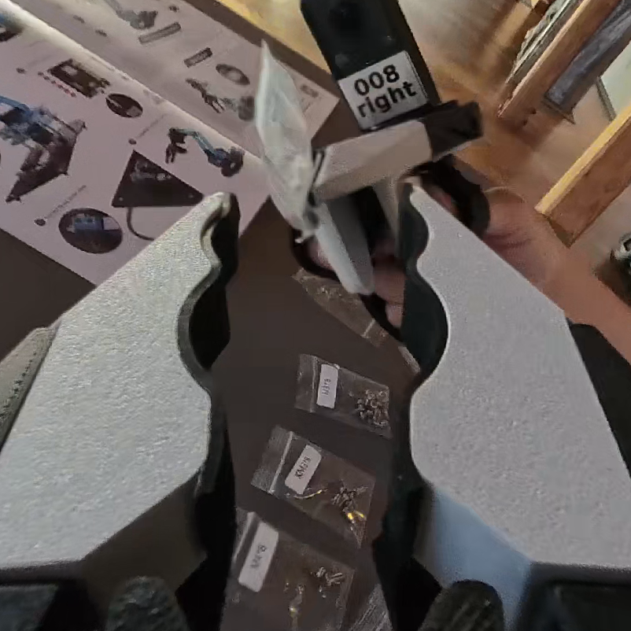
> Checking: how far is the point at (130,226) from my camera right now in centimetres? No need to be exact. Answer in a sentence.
By my estimate, the point at (130,226) is 38 cm from the camera.
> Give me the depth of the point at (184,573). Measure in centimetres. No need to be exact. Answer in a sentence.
The picture puts the point at (184,573) at a depth of 8 cm.
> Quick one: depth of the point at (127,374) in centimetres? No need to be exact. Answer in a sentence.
The distance between the lens and the point at (127,374) is 9 cm.
